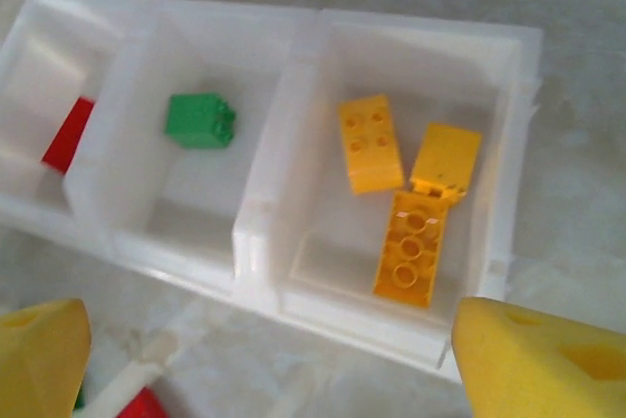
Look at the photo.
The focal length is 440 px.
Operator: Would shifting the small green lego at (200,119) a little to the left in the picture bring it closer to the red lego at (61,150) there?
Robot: yes
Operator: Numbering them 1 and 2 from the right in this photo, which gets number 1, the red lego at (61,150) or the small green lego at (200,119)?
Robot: the small green lego
